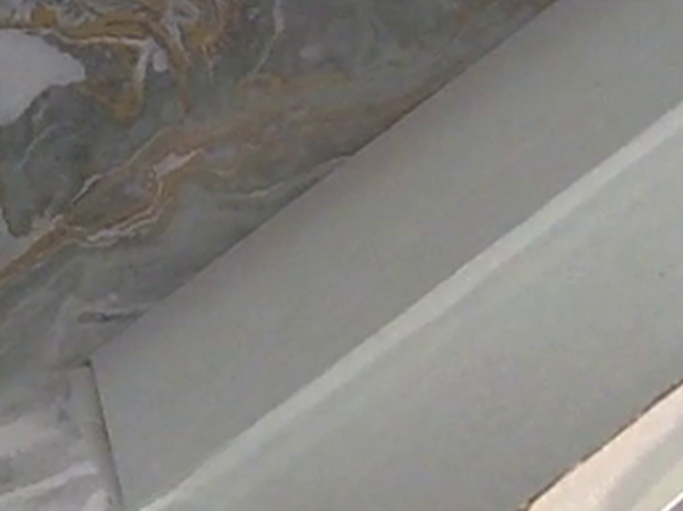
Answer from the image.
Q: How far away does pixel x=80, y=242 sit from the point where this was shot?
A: Around 223 mm
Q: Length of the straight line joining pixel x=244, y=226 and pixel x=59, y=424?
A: Around 61 mm
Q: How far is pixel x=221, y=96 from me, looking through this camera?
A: Around 229 mm
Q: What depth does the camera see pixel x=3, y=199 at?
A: Around 217 mm
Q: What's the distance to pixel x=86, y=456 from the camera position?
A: Around 226 mm
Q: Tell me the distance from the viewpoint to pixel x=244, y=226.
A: Around 233 mm
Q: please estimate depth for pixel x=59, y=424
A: Around 224 mm
